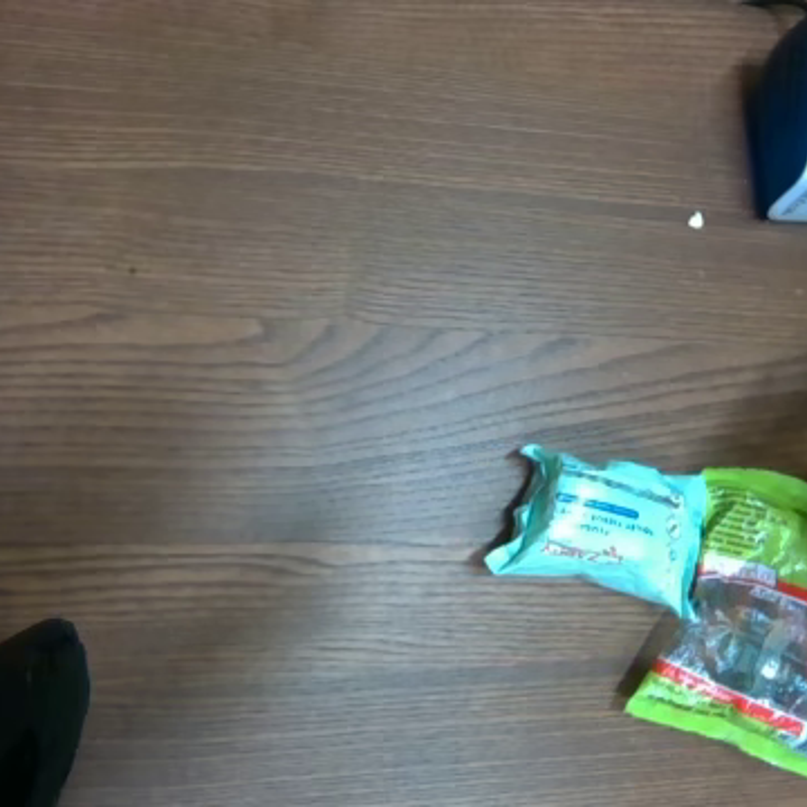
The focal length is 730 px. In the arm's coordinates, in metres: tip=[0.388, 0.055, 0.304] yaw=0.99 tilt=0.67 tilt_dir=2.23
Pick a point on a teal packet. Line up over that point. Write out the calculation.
Teal packet: pixel (606, 518)
Spot straight below the gripper: (311, 562)
Gap right in the picture ~ 0.151 m
Gap up in the picture ~ 0.025 m
Picture right, in the arm's axes = (cos(yaw), sin(yaw)) = (cos(0.99), sin(0.99)) = (0.549, 0.836)
Picture up, in the arm's axes = (-sin(yaw), cos(yaw)) = (-0.836, 0.549)
Move = gap right * picture right + gap up * picture up = 0.151 * (0.549, 0.836) + 0.025 * (-0.836, 0.549) = (0.062, 0.140) m
Target = tip + move = (0.388, 0.055) + (0.062, 0.140) = (0.450, 0.195) m
Distance to move = sqrt(0.062**2 + 0.140**2) = 0.153 m
Lined up before moving (within 0.02 m)? 0.153 >= 0.02, so no
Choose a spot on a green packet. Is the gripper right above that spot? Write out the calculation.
Green packet: pixel (752, 675)
Spot straight below the gripper: (311, 562)
Gap right in the picture ~ 0.244 m
Gap up in the picture ~ -0.061 m
Picture right, in the arm's axes = (cos(yaw), sin(yaw)) = (cos(0.99), sin(0.99)) = (0.549, 0.836)
Picture up, in the arm's axes = (-sin(yaw), cos(yaw)) = (-0.836, 0.549)
Move = gap right * picture right + gap up * picture up = 0.244 * (0.549, 0.836) + (-0.061) * (-0.836, 0.549) = (0.185, 0.170) m
Target = tip + move = (0.388, 0.055) + (0.185, 0.170) = (0.573, 0.225) m
Distance to move = sqrt(0.185**2 + 0.170**2) = 0.251 m
Lined up (within 0.02 m)? 0.251 >= 0.02, so no
